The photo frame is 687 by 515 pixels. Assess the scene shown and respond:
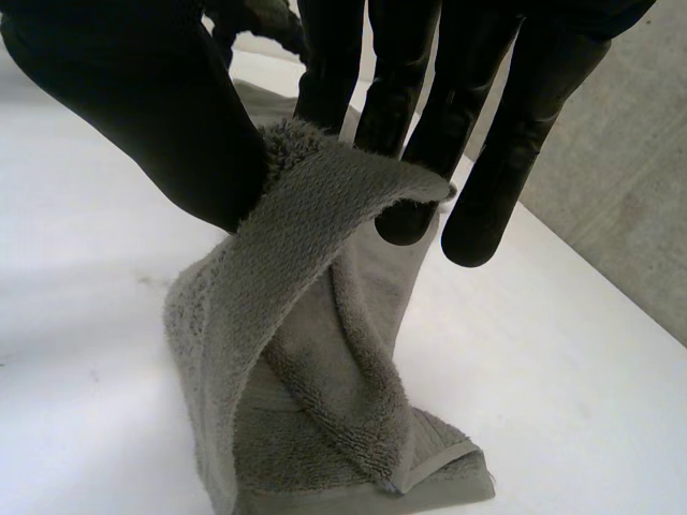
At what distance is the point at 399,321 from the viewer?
0.38m

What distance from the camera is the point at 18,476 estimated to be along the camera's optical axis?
0.20 meters

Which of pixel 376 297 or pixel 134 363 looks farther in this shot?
pixel 376 297

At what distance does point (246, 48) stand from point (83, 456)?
0.72 m

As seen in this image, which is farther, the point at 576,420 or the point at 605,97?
the point at 605,97

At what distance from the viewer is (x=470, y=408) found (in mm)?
340

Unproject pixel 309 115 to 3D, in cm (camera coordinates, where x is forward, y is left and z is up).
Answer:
(14.5, 1.0, 4.8)

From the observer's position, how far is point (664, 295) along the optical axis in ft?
2.06

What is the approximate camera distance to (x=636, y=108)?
0.63 metres

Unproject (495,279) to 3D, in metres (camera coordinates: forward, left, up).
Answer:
(0.512, -0.189, -0.031)

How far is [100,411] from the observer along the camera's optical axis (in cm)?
22.9

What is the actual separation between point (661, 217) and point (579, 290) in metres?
0.18

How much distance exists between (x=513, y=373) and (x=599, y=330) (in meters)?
0.21

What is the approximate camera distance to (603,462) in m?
0.35

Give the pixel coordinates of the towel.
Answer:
[312, 355]

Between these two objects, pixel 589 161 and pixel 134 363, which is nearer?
pixel 134 363

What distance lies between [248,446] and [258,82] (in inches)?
23.27

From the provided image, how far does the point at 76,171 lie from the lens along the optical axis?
357 mm
